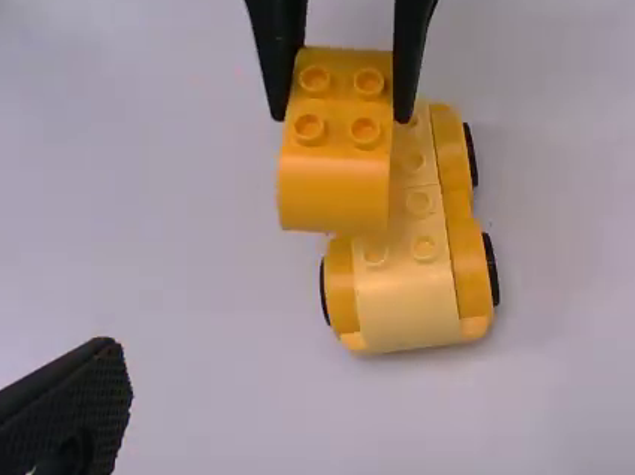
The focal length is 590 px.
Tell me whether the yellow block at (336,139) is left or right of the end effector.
left

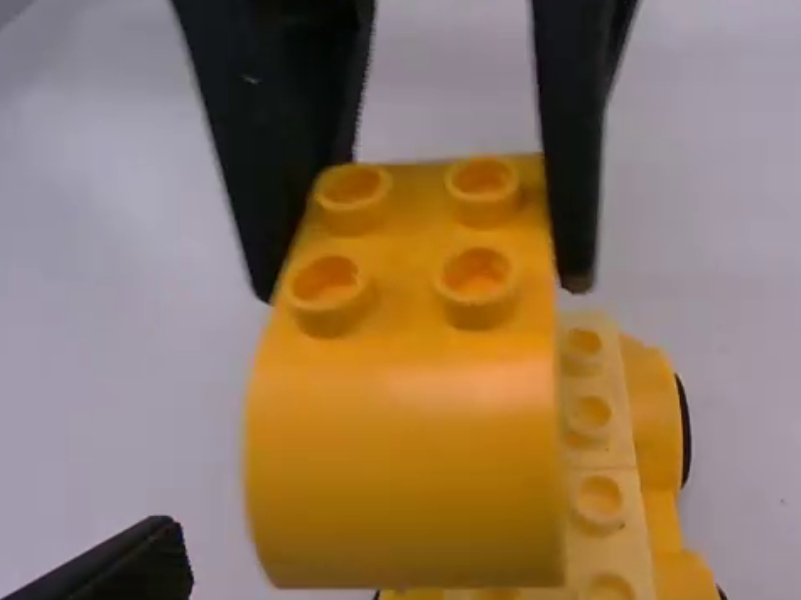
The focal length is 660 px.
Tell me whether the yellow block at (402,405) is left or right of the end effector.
left

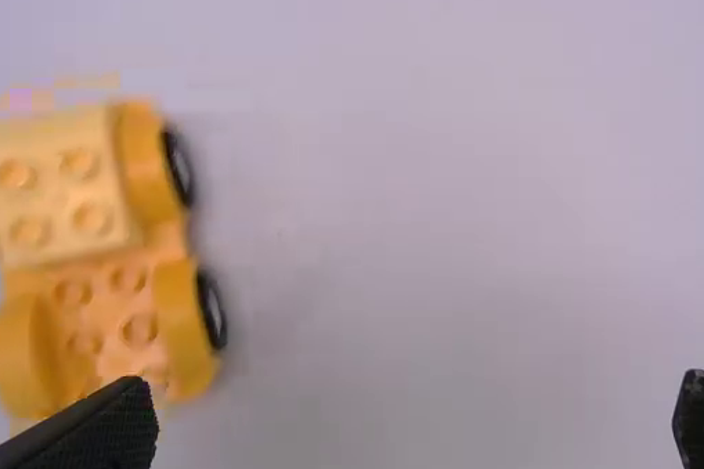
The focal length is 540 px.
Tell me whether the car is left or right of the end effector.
left

